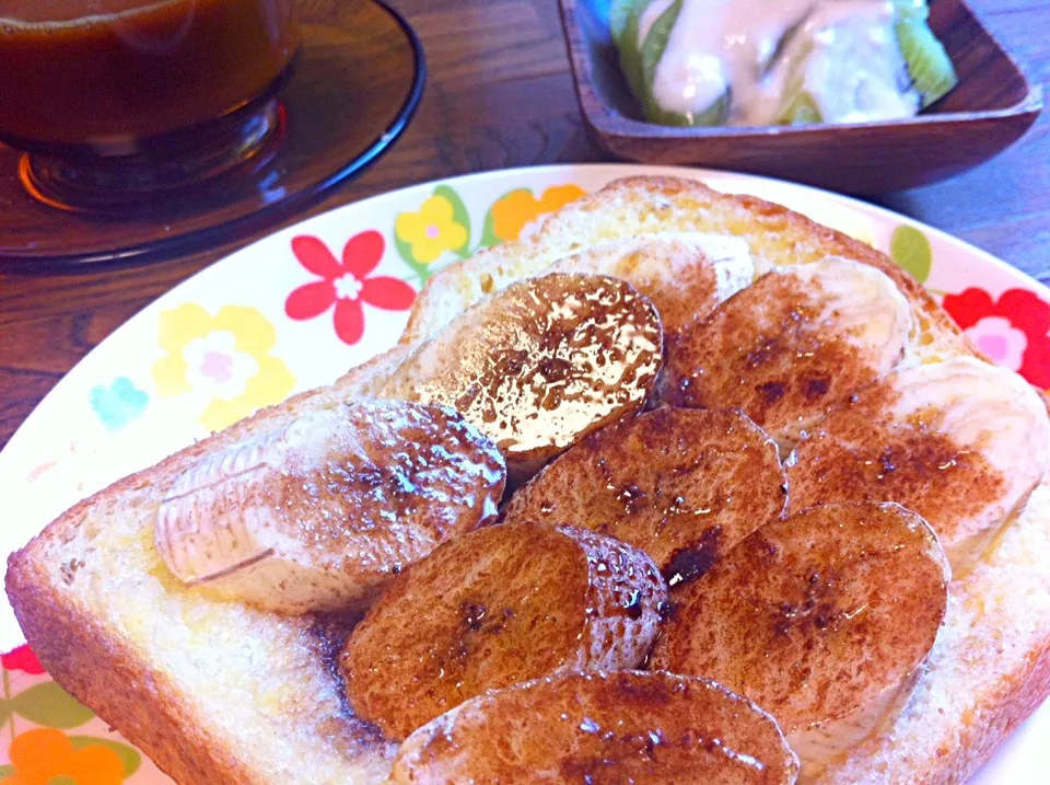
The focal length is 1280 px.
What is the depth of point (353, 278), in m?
0.23
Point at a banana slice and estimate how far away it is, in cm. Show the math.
Pixel: (328, 506)
Endpoints: (161, 552), (499, 457)
Apparent size = √((499 − 161)² + (552 − 457)²) = 351 px
Actual size ≈ 4.8 cm
Distance = focal length × actual size / apparent size = 1280 × 4.8 / 351 = 17.5 cm
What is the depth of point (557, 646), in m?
0.16
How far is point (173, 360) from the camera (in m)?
0.22
